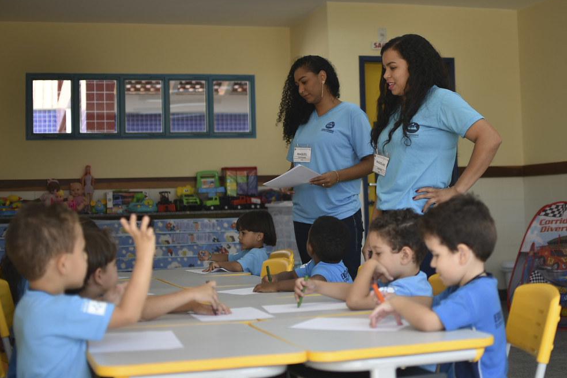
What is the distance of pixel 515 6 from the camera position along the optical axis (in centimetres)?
690

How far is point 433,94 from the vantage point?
8.65ft

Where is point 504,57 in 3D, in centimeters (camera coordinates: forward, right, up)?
(703, 224, 133)

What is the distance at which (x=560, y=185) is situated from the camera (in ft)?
21.1

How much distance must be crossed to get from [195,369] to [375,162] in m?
1.55

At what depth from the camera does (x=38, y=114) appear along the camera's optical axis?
23.5 ft

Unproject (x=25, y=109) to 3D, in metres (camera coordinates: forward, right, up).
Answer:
(7.15, -2.65, 0.82)

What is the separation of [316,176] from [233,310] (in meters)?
1.23

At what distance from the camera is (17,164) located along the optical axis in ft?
23.2

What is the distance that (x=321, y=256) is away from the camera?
2.95m

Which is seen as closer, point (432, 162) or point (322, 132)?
point (432, 162)

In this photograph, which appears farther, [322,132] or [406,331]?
[322,132]

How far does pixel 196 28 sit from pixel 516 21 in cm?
334

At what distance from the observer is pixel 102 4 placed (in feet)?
21.5

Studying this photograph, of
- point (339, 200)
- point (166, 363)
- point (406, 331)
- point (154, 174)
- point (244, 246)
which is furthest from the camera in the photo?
point (154, 174)

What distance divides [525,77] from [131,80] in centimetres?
407

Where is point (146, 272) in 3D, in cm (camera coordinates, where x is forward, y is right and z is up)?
(171, -34, -20)

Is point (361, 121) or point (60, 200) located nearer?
point (361, 121)

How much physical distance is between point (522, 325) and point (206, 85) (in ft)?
19.3

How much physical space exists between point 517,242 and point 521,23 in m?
2.22

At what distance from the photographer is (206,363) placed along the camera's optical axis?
1466 mm

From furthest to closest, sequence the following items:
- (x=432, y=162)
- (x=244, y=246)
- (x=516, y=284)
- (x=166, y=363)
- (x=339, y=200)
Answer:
(x=516, y=284) → (x=244, y=246) → (x=339, y=200) → (x=432, y=162) → (x=166, y=363)

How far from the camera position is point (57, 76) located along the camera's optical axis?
720cm
